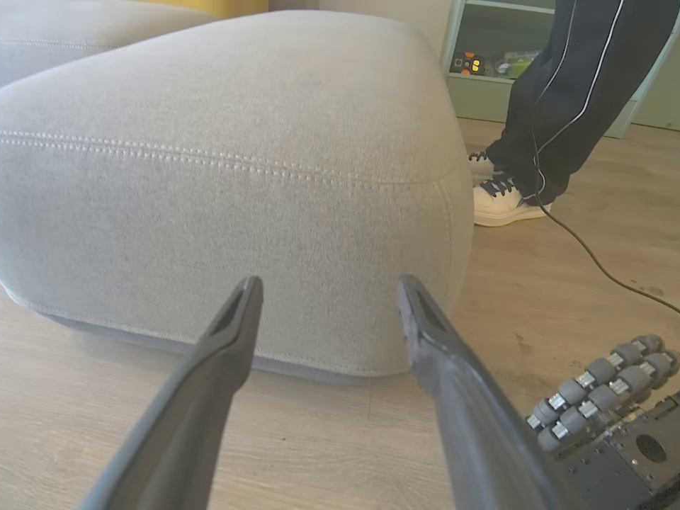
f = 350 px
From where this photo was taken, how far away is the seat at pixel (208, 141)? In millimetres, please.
Roughly 294 mm
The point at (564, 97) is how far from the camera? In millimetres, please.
Roughly 685 mm
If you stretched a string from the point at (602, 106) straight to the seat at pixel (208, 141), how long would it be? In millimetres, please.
Roughly 738 mm
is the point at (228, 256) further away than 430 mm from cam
No
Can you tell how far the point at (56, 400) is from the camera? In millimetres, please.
Roughly 457 mm
